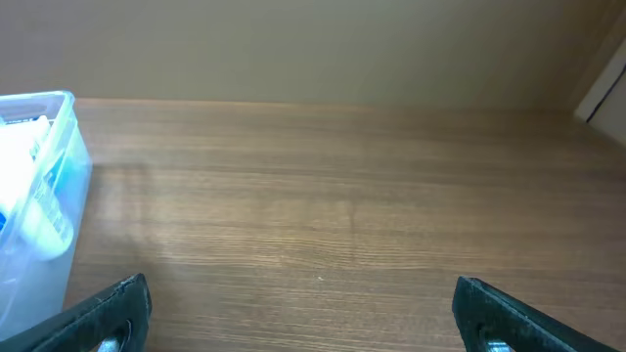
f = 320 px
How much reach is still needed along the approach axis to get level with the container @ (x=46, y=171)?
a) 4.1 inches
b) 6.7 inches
b
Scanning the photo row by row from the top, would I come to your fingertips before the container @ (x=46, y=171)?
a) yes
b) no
b
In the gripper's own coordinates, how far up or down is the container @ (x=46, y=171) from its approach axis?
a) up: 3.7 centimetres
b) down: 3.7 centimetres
b
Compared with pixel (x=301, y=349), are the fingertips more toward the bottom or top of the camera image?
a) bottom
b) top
b
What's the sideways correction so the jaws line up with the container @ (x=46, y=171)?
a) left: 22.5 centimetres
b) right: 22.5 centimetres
a
